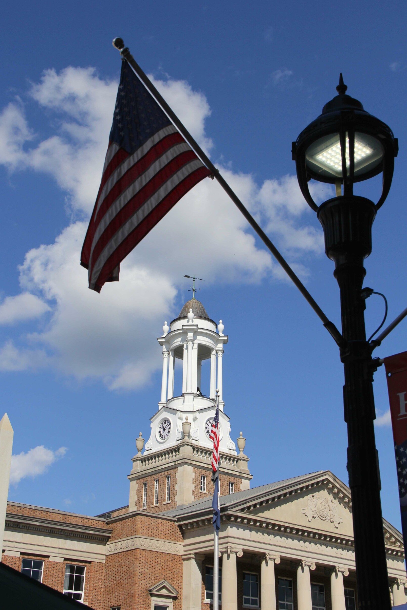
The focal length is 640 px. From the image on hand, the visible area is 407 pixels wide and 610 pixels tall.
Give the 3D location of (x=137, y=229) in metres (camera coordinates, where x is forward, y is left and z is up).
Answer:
(7.65, 0.79, 0.90)

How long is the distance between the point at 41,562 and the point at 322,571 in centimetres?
1771

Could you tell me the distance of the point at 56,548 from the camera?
110 ft

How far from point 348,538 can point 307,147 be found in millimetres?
39463

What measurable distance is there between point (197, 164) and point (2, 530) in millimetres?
10394

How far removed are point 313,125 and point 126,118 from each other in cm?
315

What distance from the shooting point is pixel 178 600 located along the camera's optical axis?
34.2 meters

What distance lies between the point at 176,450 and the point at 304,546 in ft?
50.4

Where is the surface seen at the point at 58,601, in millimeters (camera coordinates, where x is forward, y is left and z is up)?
(5289, 1199, -2452)

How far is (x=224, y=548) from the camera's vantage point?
113 feet

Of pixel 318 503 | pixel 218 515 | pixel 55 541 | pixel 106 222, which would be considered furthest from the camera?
pixel 318 503

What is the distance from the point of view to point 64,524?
3408cm

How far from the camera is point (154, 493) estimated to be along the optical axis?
167ft

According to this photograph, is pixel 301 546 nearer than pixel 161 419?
Yes

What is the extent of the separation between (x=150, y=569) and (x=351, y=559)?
14.1 meters

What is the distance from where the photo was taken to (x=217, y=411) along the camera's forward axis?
100 ft

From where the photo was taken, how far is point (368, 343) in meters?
5.10

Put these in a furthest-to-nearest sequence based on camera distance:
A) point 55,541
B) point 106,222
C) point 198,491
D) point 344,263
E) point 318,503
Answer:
point 198,491 → point 318,503 → point 55,541 → point 106,222 → point 344,263

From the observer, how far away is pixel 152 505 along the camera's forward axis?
50.3 metres

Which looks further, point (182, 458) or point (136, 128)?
point (182, 458)

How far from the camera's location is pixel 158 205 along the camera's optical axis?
7691 millimetres

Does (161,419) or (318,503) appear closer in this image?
(318,503)

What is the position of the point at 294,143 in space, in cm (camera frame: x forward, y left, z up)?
(576, -82, 146)
